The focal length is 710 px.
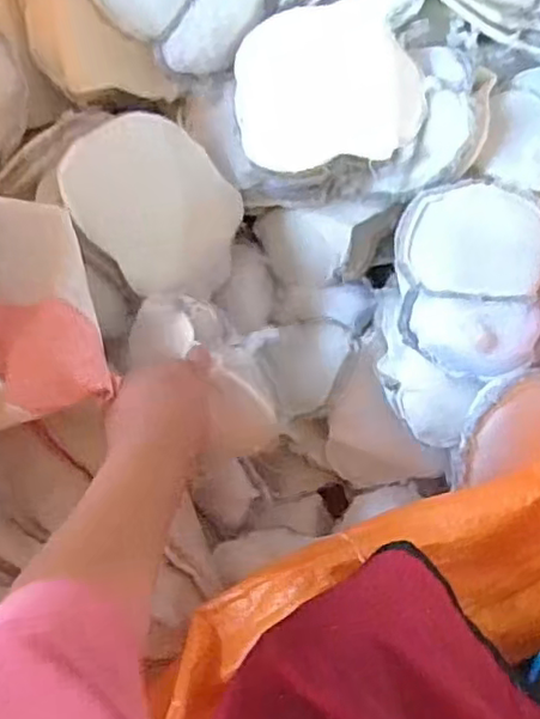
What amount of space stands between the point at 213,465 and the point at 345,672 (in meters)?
0.371

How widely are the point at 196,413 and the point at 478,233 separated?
11.84 inches

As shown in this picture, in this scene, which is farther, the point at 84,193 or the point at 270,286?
the point at 270,286

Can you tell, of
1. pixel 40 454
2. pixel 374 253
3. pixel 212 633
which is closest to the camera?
pixel 212 633

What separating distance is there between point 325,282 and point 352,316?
4.4 centimetres

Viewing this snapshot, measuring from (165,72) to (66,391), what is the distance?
0.350m

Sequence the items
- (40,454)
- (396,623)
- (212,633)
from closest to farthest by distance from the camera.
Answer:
(396,623) → (212,633) → (40,454)

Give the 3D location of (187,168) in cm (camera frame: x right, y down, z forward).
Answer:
(-7.7, -17.8, 70.3)

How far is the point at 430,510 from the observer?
0.567 metres

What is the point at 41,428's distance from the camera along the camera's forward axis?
0.676 metres

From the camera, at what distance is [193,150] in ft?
2.319

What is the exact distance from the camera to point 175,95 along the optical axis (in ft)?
2.415

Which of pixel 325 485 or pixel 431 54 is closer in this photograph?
pixel 431 54

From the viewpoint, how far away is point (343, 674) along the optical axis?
398 millimetres

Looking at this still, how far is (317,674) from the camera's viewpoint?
0.404m

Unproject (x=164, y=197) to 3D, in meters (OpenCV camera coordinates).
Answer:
(-0.098, -0.149, 0.695)

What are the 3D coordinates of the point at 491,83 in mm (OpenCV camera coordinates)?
(212, -260, 698)

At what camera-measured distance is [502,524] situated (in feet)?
1.731

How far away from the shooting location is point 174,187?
698 mm

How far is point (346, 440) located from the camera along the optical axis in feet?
2.358

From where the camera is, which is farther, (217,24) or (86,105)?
(86,105)

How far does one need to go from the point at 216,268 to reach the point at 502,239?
0.909 ft

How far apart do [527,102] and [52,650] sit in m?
0.641
